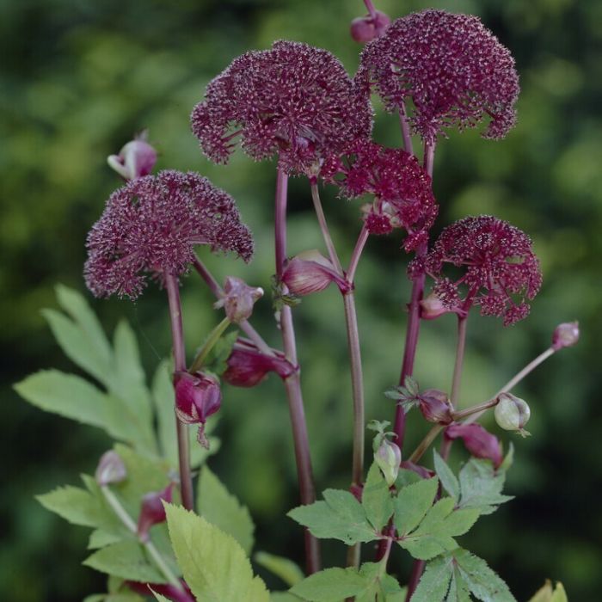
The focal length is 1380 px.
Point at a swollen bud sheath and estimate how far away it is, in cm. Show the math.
Location: (388, 459)
Opposite edges: (385, 437), (390, 485)
Span in pixels = √((390 − 385)² + (485 − 437)²) = 48 px
Physical span ≈ 2.5 cm
Distance from the camera = focal length × physical span / span in pixels = 1380 × 2.5 / 48 = 71.9 cm
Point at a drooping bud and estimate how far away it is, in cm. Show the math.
Location: (254, 365)
Opposite edges: (228, 365), (296, 366)
Span in pixels = √((296 − 228)² + (366 − 365)²) = 68 px
Physical span ≈ 3.9 cm
Distance from the camera = focal length × physical span / span in pixels = 1380 × 3.9 / 68 = 79.1 cm
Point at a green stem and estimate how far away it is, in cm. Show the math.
Location: (146, 543)
Opposite edges: (101, 486), (182, 591)
Span in pixels = √((182 − 101)² + (591 − 486)²) = 133 px
Physical span ≈ 8.4 cm
Distance from the camera = focal length × physical span / span in pixels = 1380 × 8.4 / 133 = 87.2 cm
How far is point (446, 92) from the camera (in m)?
0.709
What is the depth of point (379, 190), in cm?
71.7
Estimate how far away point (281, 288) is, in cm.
75.7
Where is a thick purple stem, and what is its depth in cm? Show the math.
Location: (295, 382)
Opposite edges: (278, 168), (312, 571)
Span in pixels = √((312 − 278)² + (571 − 168)²) = 404 px
Physical span ≈ 23.3 cm
Distance from the camera = focal length × physical span / span in pixels = 1380 × 23.3 / 404 = 79.6 cm
